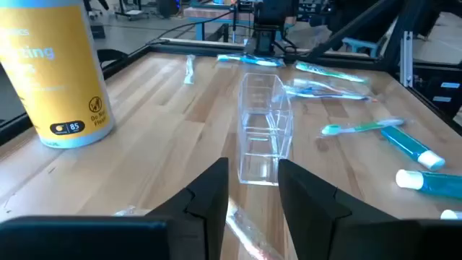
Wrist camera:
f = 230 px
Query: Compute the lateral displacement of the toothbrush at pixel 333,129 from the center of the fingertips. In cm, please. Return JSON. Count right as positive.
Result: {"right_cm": 14}
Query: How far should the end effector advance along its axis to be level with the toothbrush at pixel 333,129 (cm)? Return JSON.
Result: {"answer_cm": 24}
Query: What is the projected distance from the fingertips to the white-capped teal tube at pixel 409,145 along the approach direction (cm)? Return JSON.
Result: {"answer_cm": 20}
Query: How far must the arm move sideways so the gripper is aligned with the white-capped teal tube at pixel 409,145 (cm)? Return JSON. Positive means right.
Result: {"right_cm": 23}
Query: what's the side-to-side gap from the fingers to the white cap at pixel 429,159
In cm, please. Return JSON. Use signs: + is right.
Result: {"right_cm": 23}
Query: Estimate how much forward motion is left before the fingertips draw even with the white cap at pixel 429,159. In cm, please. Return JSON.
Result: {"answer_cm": 16}
